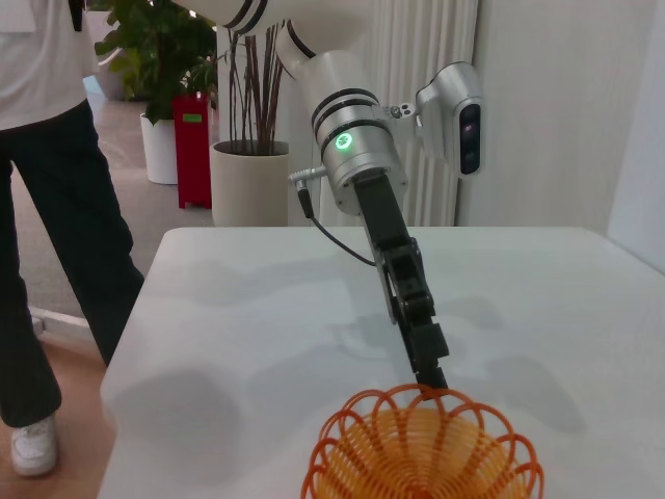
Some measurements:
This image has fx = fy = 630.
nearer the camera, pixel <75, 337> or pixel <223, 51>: pixel <75, 337>
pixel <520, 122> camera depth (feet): 5
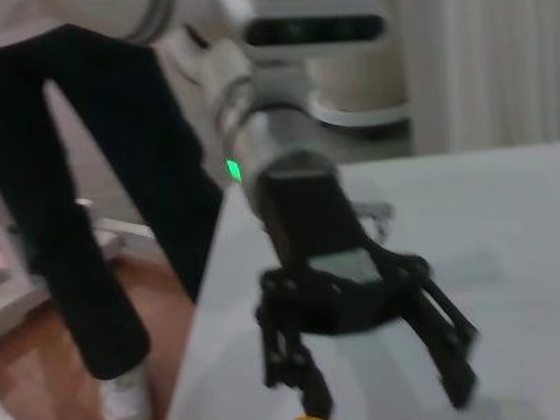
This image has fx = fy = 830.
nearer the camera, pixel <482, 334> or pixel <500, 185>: pixel <482, 334>
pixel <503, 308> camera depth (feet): 2
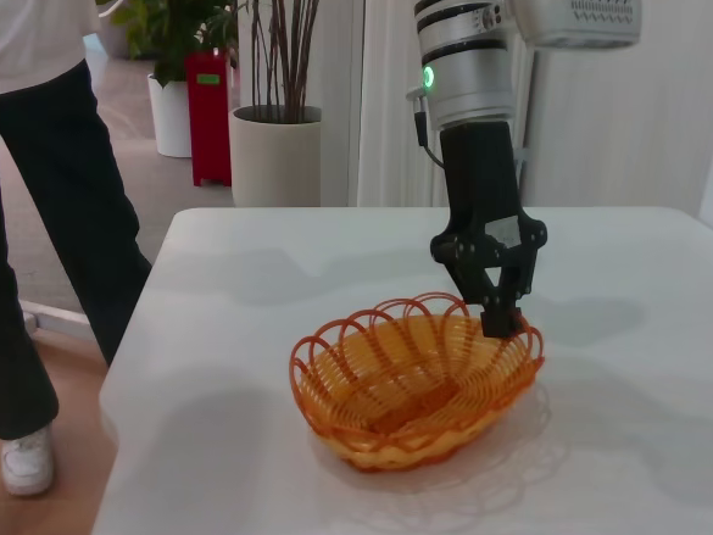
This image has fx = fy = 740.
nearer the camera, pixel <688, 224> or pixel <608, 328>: pixel <608, 328>
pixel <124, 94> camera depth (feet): 16
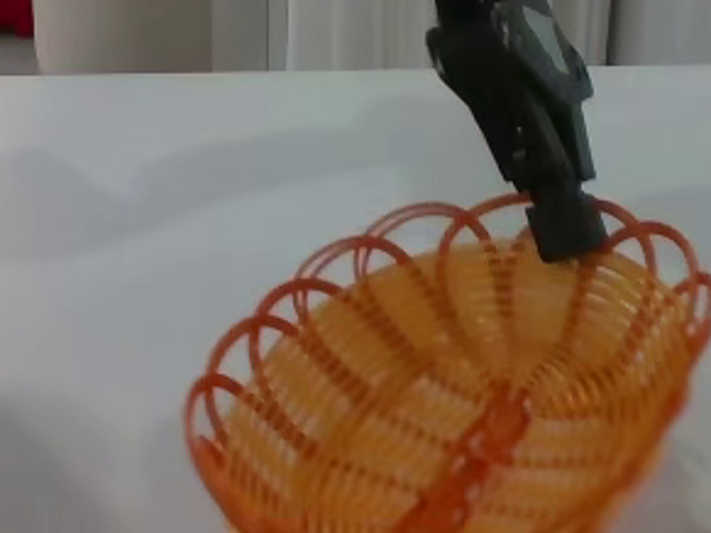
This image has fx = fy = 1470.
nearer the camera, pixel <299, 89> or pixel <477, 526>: pixel <477, 526>
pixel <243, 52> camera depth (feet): 8
